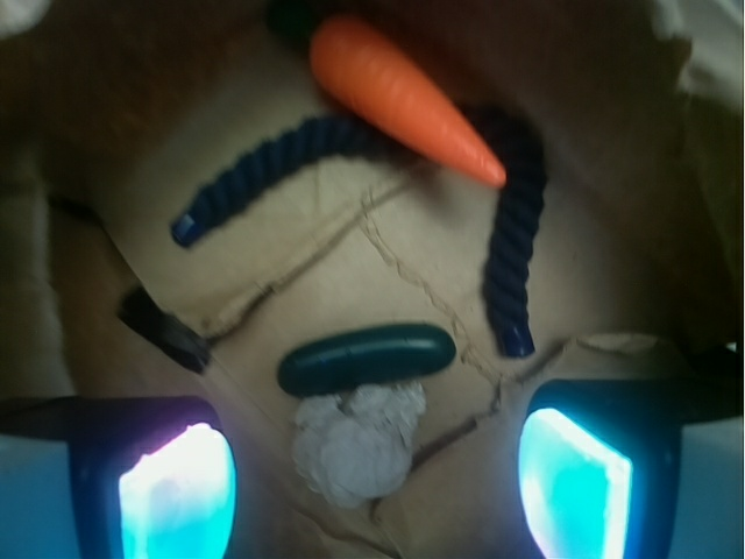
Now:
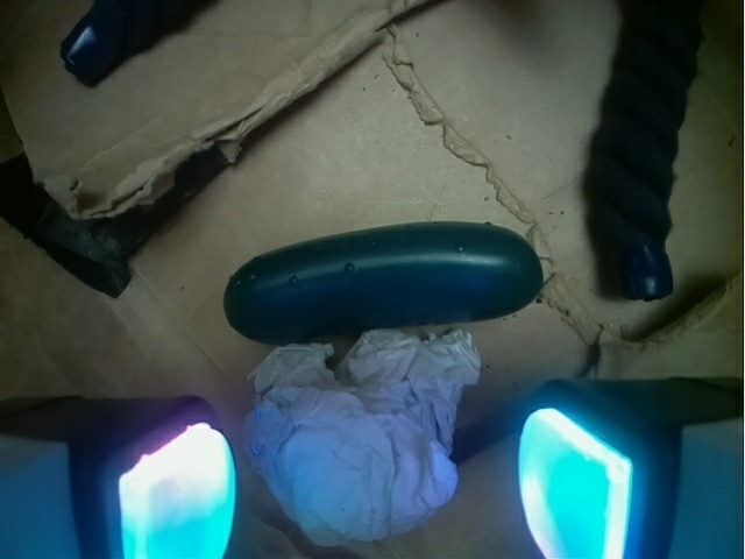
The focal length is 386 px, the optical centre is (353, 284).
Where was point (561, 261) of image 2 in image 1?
[473, 337]
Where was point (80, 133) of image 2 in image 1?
[183, 277]
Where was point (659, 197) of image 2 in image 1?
[519, 302]
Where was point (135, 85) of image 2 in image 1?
[216, 248]
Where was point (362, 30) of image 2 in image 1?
[348, 215]
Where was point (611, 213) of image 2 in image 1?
[494, 311]
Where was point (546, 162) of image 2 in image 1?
[458, 280]
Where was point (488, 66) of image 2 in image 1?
[421, 228]
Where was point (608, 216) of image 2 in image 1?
[493, 312]
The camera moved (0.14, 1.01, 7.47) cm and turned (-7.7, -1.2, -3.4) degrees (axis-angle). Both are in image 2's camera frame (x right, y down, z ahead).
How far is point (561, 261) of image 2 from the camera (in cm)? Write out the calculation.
In image 1: (473, 337)
Lens distortion: small
With the camera's turn undone = (473, 337) rotated by (7.7, 1.2, 3.4) degrees = (479, 292)
Disparity in x = 479 − 561 = -82 px
Pixels from centre = 479 − 353 = 126 px
Depth = (focal length × move right − pixels from centre × move ahead) / disparity = (386 × 0.14 − 126 × 7.47) / (-82) = (54.04 − 941.22) / (-82) = -887.18 / (-82) = 10.8 cm
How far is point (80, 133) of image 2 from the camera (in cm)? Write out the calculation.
In image 1: (183, 277)
Lens distortion: too large to triangulate
Depth ≈ 10.0 cm
